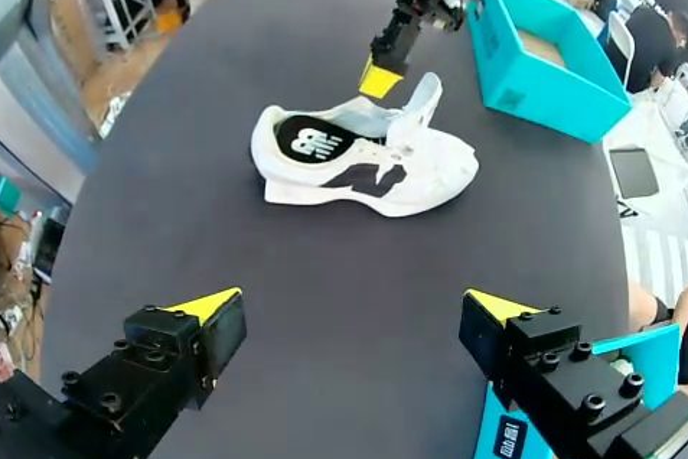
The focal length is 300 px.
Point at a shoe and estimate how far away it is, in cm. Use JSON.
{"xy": [380, 158], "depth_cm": 32.3}
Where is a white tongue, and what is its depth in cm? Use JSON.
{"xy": [417, 111], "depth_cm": 27.0}
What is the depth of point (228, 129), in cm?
42.1
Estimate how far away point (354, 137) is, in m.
0.355
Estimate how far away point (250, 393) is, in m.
0.272
